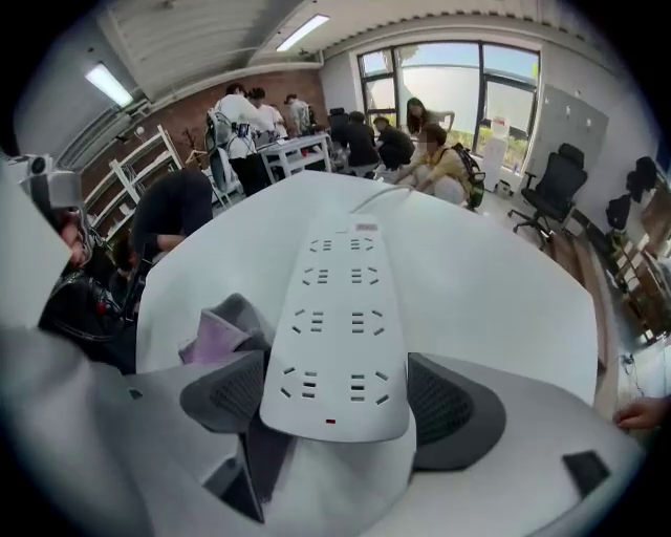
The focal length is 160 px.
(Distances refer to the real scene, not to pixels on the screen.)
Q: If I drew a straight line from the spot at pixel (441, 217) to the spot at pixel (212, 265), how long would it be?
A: 392 mm
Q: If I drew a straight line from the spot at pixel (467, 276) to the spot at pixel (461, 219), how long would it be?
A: 120 mm
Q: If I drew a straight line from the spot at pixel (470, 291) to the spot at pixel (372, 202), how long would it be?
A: 210 mm
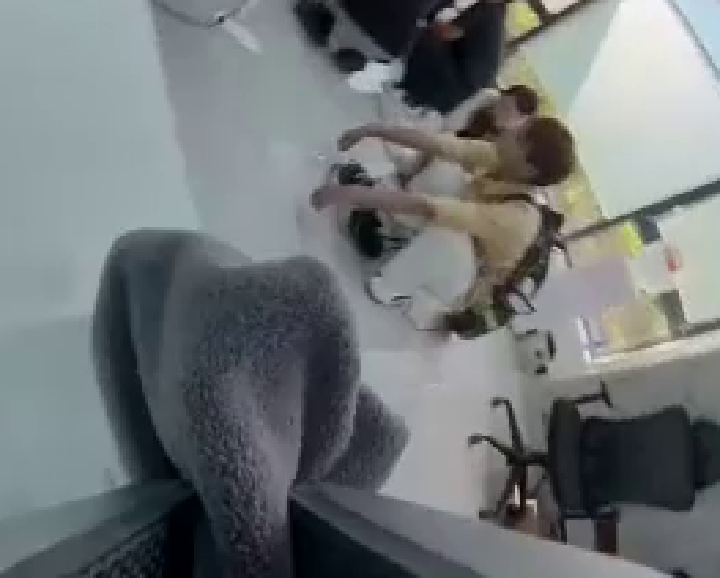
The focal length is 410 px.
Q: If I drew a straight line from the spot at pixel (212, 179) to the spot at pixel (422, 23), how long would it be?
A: 1418 mm
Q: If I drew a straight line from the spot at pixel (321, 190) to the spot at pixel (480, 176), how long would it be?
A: 563 mm
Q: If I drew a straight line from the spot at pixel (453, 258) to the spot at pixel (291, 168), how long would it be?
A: 690 mm
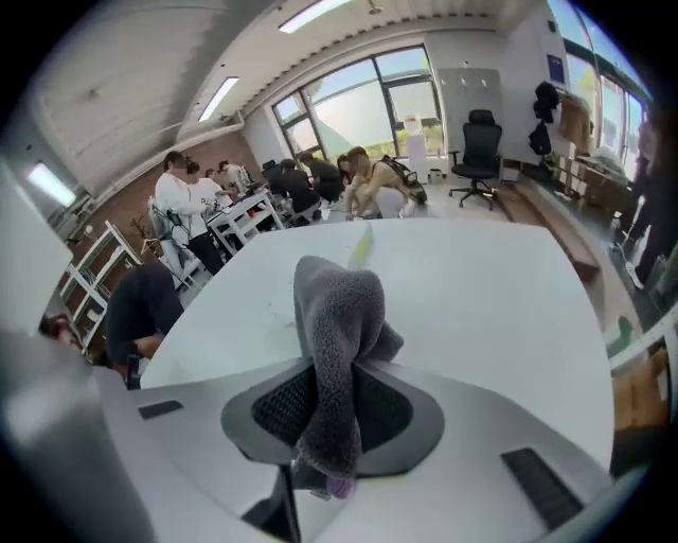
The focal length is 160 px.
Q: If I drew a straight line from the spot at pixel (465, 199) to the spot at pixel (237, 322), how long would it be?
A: 2580 mm
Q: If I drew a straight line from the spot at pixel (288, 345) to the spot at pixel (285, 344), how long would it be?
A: 5 mm
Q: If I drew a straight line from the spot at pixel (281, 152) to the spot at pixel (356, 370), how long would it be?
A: 4708 mm
